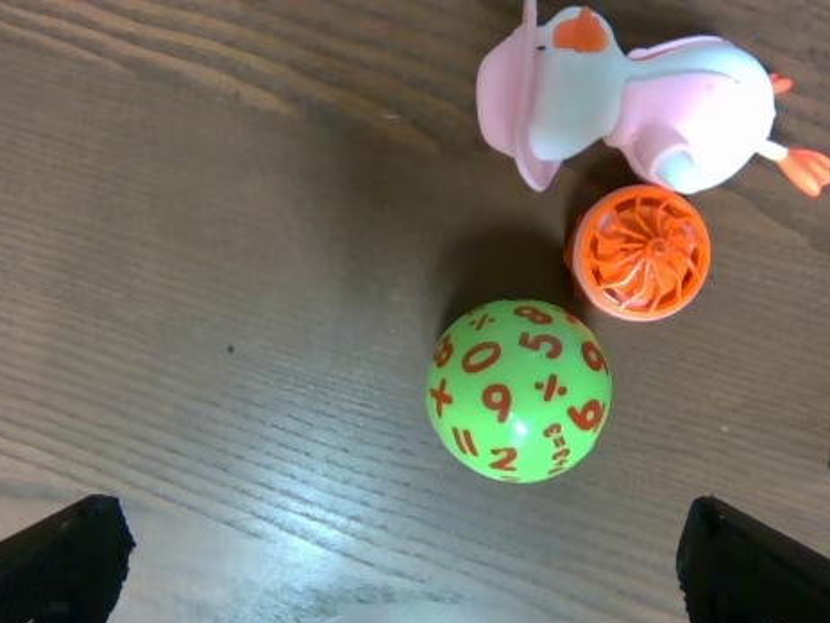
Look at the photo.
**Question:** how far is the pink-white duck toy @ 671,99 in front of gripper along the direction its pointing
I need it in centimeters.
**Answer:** 13.9 centimeters

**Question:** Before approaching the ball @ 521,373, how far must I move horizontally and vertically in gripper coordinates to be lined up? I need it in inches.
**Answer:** Right by 1.6 inches; down by 0.9 inches

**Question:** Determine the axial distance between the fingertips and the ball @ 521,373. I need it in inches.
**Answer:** 3.4 inches

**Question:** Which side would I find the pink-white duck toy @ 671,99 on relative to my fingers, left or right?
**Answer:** Right

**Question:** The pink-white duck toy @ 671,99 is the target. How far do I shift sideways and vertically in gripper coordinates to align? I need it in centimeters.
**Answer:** Right by 9.5 centimeters; up by 5.4 centimeters

